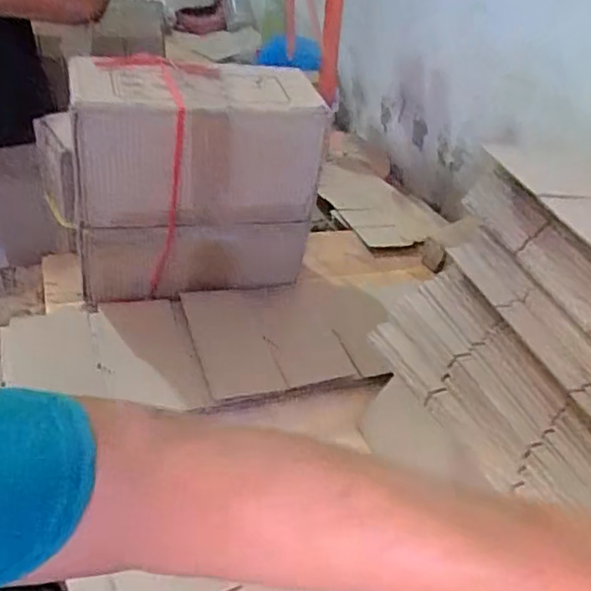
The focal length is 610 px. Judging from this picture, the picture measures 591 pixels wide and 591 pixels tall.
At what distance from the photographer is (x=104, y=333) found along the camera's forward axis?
2.388 feet

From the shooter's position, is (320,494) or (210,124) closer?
(320,494)

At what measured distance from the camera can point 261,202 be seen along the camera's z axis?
0.740 m

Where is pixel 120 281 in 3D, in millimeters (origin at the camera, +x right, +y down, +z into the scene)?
(-212, -17, 742)

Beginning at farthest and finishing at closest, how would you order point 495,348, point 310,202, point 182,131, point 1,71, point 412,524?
1. point 1,71
2. point 310,202
3. point 182,131
4. point 495,348
5. point 412,524

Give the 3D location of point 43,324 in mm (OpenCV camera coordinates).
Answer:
(-308, 35, 748)

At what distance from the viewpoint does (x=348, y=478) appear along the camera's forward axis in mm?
262

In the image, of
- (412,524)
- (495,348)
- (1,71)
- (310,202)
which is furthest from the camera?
(1,71)

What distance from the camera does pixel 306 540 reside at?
0.828ft

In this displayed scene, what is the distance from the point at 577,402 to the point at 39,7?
3.459 feet

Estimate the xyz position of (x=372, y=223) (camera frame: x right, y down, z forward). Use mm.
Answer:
(136, -128, 1084)

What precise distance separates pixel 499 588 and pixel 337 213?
888 millimetres

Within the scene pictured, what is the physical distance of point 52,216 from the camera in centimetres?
86.2

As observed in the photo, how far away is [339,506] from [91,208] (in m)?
0.503

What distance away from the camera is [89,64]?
638mm

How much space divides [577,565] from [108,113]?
564mm

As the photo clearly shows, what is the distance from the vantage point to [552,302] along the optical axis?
480mm

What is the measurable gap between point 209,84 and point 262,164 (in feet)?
0.343

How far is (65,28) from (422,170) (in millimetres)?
707

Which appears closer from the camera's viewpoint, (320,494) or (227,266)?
(320,494)

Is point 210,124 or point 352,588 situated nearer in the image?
point 352,588

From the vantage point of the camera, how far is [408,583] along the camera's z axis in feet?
0.803

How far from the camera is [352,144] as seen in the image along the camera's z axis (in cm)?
135.8
